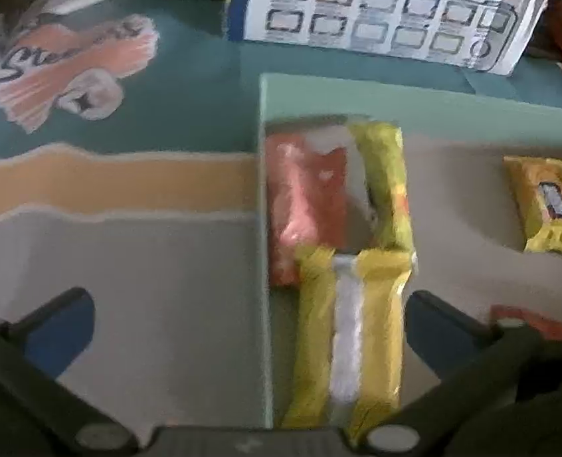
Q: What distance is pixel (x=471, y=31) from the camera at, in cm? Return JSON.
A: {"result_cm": 43.8}
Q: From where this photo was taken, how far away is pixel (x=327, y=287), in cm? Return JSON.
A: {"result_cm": 26.3}
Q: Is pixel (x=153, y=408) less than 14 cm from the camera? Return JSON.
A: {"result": false}
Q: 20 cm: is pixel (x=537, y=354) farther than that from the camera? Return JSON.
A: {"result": false}
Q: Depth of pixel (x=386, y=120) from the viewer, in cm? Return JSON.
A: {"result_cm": 35.6}
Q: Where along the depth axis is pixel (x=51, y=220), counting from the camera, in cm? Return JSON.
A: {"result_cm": 29.0}
